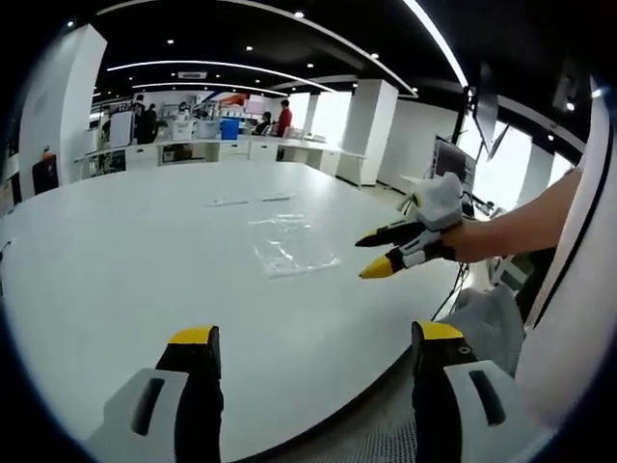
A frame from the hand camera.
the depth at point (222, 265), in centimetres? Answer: 34
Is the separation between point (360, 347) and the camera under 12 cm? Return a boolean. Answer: False
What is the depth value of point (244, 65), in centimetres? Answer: 379
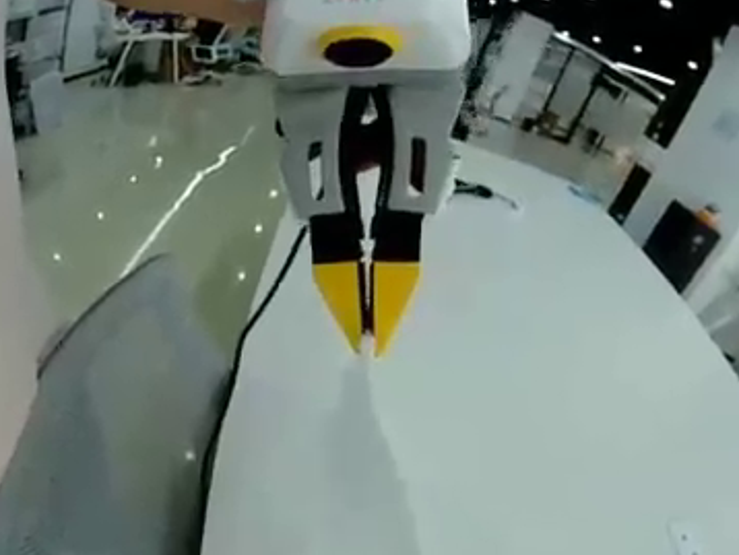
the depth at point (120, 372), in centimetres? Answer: 33
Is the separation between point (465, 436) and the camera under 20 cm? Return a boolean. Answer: False
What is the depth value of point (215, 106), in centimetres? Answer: 495
